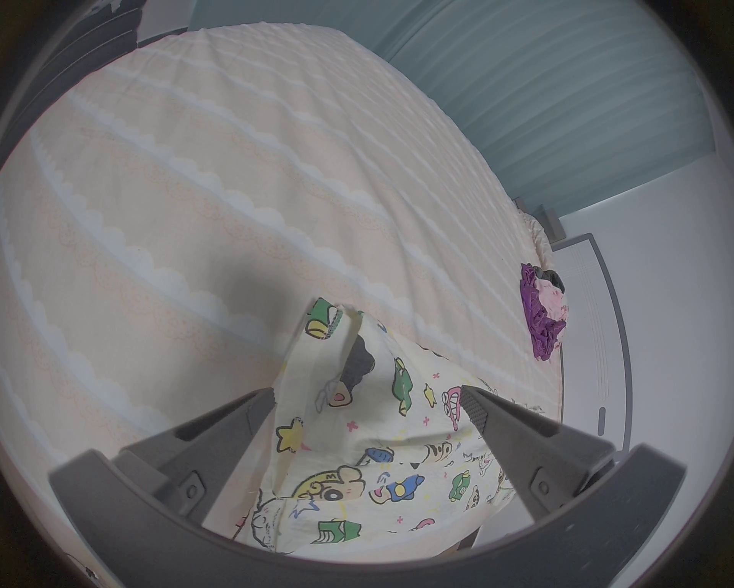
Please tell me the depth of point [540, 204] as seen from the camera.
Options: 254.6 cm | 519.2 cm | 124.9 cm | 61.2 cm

124.9 cm

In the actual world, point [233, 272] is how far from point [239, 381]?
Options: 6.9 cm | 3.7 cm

6.9 cm

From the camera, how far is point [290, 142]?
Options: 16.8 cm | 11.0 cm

16.8 cm

